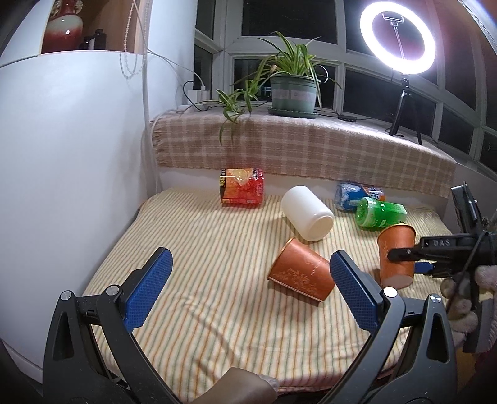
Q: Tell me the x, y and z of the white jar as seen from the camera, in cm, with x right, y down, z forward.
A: (10.8, 3.7, 31.0)
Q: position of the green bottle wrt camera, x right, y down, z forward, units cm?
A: (26.0, 3.4, 34.0)
